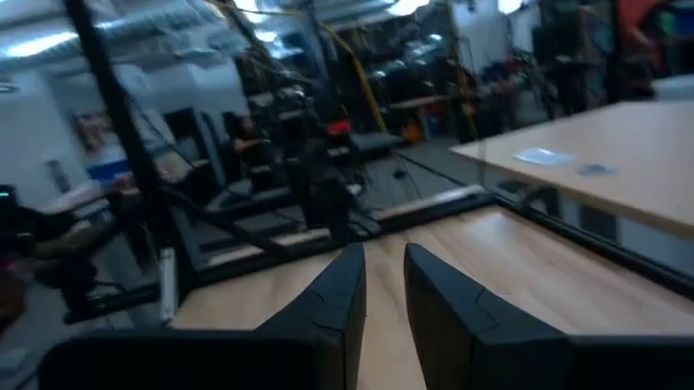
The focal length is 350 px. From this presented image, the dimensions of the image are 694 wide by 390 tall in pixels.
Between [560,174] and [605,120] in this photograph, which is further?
[605,120]

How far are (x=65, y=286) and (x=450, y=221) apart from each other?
81.7 centimetres

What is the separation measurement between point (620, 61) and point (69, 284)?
358.7 centimetres

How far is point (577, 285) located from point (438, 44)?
3.780m

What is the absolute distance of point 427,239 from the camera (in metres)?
0.690

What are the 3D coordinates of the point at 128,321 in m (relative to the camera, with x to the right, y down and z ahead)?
(-0.448, 0.254, 0.708)

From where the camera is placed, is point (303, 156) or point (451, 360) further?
point (303, 156)

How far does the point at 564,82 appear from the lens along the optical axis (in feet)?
10.182

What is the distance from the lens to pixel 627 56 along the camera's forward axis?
107.93 inches

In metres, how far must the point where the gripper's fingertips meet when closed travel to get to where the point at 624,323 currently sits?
0.405

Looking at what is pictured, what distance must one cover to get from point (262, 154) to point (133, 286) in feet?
1.439

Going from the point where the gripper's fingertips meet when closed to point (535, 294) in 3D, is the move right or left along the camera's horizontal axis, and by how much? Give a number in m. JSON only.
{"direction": "right", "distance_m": 0.233}

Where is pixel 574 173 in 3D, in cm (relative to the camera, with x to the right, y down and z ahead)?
(46.7, -4.7, 72.3)

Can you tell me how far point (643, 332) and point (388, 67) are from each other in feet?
12.440

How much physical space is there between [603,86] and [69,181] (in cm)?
413.4

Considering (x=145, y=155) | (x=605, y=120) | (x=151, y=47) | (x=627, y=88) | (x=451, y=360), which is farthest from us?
(x=151, y=47)

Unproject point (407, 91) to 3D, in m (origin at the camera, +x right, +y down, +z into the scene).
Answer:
(0.643, -1.158, 3.864)

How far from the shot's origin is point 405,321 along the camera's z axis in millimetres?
475

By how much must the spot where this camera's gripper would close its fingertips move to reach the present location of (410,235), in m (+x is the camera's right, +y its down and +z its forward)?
(0.117, 0.062, 0.618)

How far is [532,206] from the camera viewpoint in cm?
66.6

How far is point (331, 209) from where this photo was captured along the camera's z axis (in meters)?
0.772

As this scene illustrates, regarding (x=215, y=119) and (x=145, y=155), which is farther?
(x=215, y=119)

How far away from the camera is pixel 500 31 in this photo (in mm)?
3662

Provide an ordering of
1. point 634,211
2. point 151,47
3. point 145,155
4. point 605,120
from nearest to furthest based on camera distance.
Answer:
point 634,211 → point 145,155 → point 605,120 → point 151,47

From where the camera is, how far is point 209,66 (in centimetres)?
354.4

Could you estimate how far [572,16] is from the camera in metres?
2.939

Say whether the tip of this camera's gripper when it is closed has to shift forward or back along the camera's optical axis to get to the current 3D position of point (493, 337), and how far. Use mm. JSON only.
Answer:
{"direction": "back", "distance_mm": 52}
